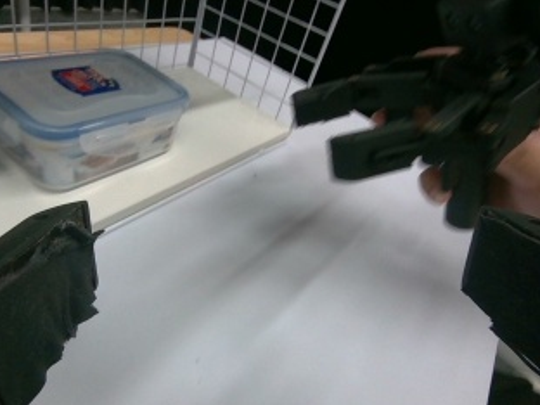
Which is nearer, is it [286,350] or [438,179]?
[286,350]

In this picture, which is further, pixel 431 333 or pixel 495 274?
pixel 431 333

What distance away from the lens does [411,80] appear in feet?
0.795

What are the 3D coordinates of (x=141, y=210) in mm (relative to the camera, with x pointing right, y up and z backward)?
(-91, -5, -259)

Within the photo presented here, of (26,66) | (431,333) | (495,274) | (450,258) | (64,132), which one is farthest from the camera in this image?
(450,258)

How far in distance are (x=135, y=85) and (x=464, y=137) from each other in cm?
21.0

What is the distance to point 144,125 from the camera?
24.9 centimetres

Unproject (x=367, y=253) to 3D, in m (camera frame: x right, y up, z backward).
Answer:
(0.080, -0.042, -0.316)

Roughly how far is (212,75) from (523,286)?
43.9 cm

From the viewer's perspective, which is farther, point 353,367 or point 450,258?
point 450,258

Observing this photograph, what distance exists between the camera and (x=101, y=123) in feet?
0.713

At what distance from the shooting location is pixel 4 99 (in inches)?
7.96

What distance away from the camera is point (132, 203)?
249 millimetres

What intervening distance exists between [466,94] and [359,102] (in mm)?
67

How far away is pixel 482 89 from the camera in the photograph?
206 millimetres

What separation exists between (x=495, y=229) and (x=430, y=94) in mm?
179

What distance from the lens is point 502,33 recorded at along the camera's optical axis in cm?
20.3

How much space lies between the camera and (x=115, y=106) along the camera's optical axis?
0.232 m

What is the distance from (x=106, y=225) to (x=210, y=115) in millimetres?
183

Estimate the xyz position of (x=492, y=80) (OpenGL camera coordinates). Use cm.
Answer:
(11.6, 6.4, -20.4)

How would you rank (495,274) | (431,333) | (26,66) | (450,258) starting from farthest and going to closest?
(450,258) > (431,333) > (26,66) > (495,274)

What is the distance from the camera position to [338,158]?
18.1 centimetres

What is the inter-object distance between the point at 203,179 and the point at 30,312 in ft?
0.831
